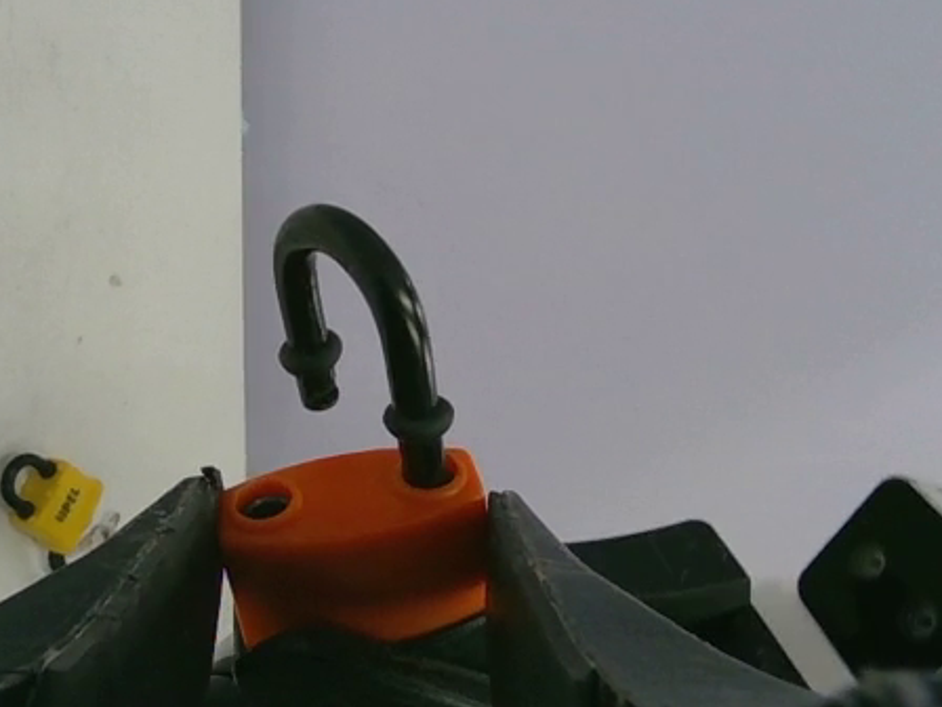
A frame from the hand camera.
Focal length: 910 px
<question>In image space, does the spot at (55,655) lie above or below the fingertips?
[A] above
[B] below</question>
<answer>B</answer>
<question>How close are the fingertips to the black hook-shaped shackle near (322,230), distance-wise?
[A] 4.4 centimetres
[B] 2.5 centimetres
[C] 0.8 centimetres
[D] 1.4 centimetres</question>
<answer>A</answer>
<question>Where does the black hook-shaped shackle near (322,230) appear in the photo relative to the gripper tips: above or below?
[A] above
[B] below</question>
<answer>A</answer>
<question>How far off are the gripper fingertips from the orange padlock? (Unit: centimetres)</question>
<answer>1.5 centimetres</answer>
